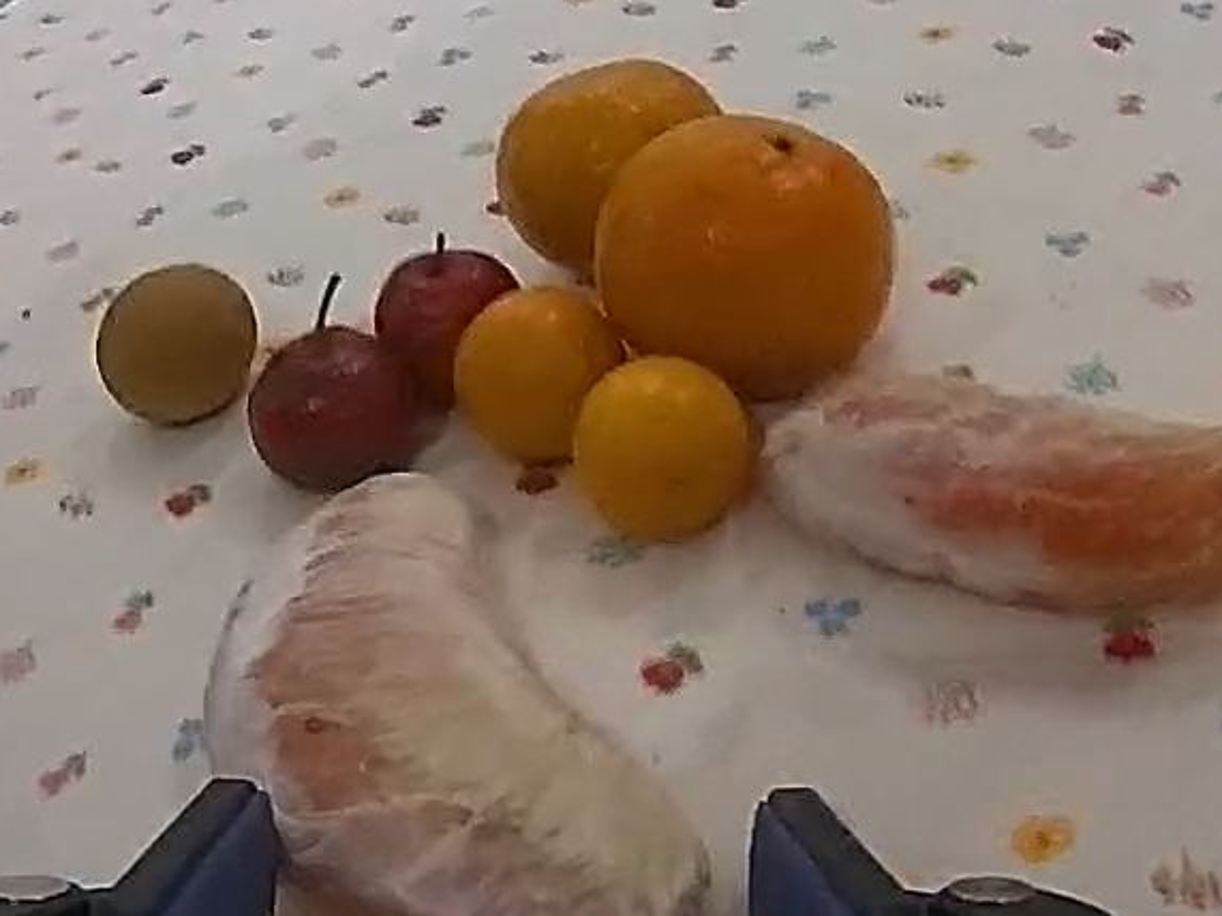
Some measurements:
The real-world width of the small yellow fruit located at (668, 437) is close to 2.4 cm.
The camera sees the orange located at (752, 253) at a depth of 21.9 cm.
